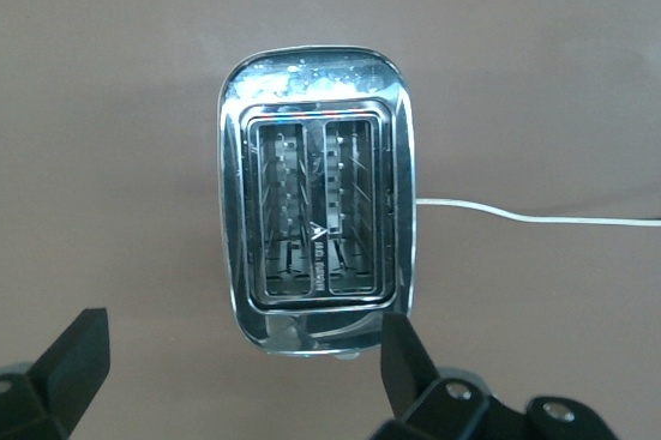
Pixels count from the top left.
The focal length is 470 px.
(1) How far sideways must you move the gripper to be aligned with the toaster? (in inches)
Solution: right 1.5 in
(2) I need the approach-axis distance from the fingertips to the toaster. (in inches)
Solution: 8.1 in
